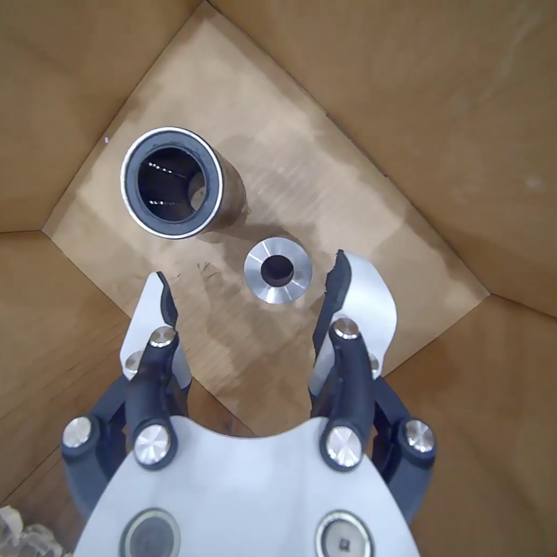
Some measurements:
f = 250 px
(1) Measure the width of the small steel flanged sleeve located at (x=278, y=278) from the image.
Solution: 3.9 cm
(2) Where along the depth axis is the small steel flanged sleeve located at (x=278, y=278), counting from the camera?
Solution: 15.0 cm
